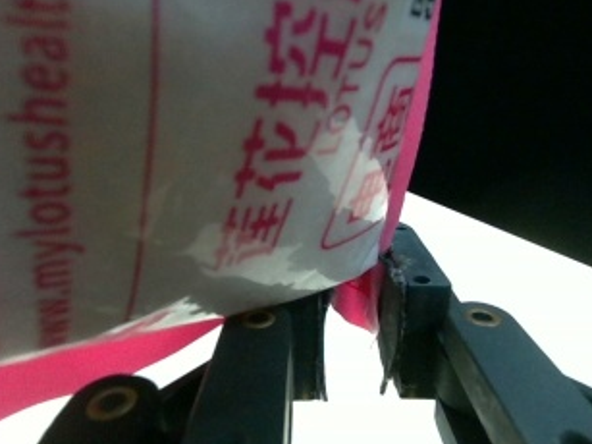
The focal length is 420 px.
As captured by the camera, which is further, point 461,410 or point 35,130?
point 461,410

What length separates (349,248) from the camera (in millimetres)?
76

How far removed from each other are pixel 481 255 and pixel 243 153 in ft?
0.885

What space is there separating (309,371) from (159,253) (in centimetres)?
4.1

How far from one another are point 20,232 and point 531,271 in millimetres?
296

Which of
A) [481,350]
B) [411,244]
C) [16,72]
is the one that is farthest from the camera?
[411,244]

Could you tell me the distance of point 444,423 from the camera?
0.073 meters

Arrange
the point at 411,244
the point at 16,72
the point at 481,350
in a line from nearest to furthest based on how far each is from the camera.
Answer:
the point at 16,72
the point at 481,350
the point at 411,244

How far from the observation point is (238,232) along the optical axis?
6.1 centimetres

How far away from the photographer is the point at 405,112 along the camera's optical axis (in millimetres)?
65

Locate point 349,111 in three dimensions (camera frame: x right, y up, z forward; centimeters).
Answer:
(0.7, 1.5, 5.7)

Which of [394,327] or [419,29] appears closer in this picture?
[419,29]

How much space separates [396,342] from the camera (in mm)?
78

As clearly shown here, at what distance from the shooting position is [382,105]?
0.060 meters

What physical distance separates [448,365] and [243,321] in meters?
0.036

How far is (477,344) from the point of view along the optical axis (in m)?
0.063

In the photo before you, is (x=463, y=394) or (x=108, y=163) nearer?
(x=108, y=163)

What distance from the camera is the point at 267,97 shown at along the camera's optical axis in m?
0.050

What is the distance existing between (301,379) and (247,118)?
0.176 ft

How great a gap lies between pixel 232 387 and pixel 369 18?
0.166ft

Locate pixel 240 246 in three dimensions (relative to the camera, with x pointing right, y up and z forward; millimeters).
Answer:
(-8, -4, 63)

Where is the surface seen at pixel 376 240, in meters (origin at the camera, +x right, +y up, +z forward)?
(0.016, -0.004, 0.081)

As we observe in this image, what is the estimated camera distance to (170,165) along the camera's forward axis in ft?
0.164
